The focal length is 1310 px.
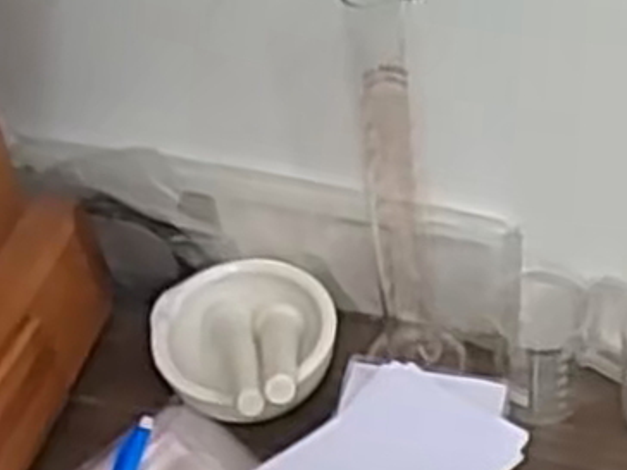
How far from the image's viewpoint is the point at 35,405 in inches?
27.20

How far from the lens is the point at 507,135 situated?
25.39 inches

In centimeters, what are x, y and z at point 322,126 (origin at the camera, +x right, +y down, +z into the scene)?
(0.6, -5.5, 67.0)

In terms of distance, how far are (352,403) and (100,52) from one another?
0.713 ft

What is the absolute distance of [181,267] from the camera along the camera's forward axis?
76.9cm

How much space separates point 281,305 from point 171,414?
8.6cm

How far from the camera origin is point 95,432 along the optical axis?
0.76 meters

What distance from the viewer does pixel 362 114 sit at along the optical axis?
2.000 ft

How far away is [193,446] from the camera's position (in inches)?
27.78

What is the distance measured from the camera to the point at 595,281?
2.247ft

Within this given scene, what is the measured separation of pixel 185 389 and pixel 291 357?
7.0cm

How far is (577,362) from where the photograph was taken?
0.71 m

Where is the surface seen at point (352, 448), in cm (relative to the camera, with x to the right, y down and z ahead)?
(2.0, 10.7, 65.3)

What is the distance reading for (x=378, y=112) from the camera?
60.8 centimetres

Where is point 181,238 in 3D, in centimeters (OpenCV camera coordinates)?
(-7.3, 0.2, 74.8)
